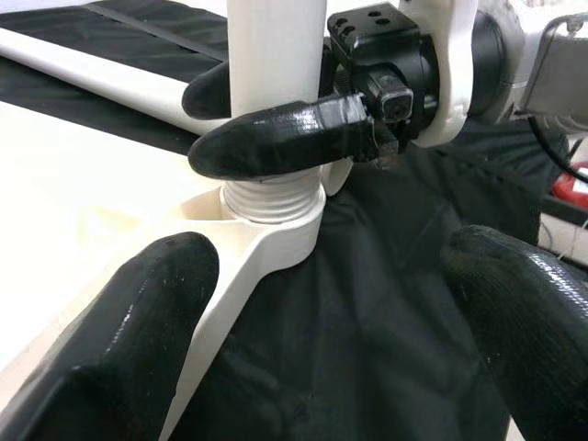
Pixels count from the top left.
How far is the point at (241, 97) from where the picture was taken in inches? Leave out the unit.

5.5

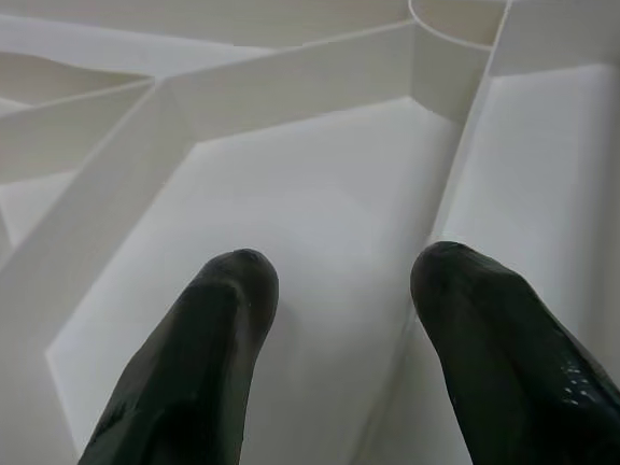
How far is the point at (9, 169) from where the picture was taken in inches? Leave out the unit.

7.5

